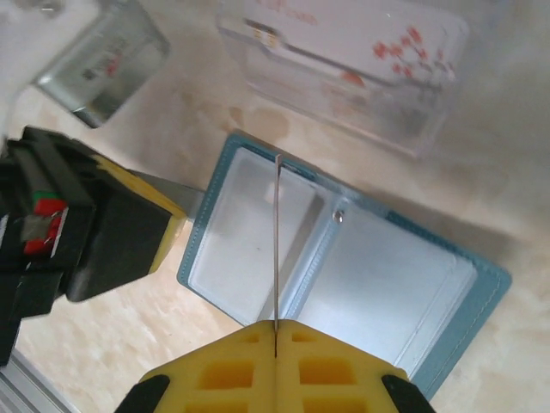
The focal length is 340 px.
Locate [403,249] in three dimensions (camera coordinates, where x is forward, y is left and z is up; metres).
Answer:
(0.161, -0.061, -0.019)

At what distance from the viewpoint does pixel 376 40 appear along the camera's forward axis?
0.13 metres

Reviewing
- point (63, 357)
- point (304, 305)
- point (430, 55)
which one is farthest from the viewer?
point (63, 357)

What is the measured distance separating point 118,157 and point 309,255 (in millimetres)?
153

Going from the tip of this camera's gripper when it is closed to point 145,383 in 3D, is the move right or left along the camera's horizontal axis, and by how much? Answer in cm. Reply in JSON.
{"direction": "left", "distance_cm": 2.4}

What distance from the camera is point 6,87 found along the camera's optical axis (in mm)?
96

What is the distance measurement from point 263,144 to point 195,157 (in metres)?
0.05

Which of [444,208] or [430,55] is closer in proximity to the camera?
[430,55]

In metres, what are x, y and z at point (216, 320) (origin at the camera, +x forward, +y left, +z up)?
(0.219, 0.038, -0.072)

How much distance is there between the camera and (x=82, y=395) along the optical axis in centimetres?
27.8

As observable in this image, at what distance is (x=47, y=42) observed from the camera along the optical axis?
0.315 ft

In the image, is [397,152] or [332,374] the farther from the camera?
[397,152]

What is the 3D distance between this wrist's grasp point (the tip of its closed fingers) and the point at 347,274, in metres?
0.09

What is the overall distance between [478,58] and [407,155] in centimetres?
5.1

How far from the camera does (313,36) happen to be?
140 mm

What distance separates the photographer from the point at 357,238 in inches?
6.61

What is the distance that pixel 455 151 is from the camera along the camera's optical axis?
157mm

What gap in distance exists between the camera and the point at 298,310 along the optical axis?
183 mm

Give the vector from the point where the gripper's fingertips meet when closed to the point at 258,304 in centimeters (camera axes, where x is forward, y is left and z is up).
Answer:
(10.0, 1.0, -1.8)

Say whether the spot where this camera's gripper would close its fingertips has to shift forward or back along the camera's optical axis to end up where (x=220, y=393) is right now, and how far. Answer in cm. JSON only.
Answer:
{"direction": "back", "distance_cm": 3.5}

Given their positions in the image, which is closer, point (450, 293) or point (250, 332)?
point (250, 332)

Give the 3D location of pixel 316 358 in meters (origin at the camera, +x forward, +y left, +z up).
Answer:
(0.070, -0.009, -0.031)

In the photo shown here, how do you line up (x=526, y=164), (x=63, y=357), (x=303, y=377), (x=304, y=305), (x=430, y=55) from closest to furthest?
(x=303, y=377), (x=430, y=55), (x=526, y=164), (x=304, y=305), (x=63, y=357)

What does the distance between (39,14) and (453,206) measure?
0.568ft

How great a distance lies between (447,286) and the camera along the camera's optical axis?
0.15 meters

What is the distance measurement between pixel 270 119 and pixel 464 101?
0.10 meters

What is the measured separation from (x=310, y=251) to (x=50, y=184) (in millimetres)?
119
